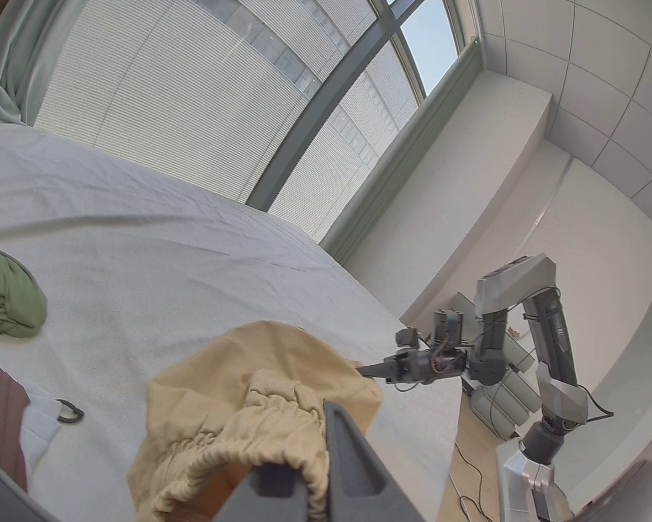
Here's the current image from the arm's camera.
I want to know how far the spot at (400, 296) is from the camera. Approximately 6.9 feet.
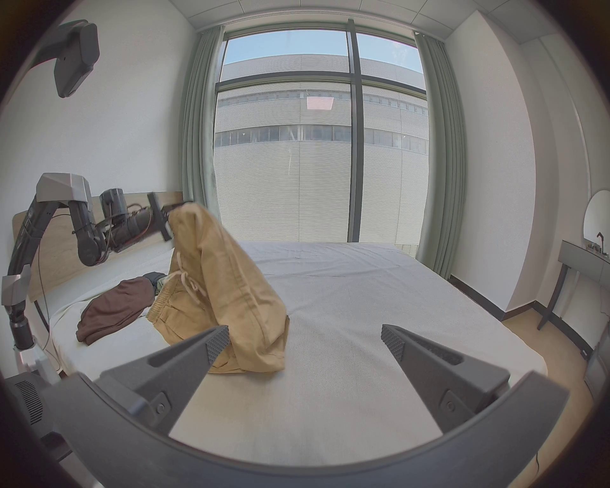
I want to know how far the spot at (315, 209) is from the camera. Approximately 5.2 feet.
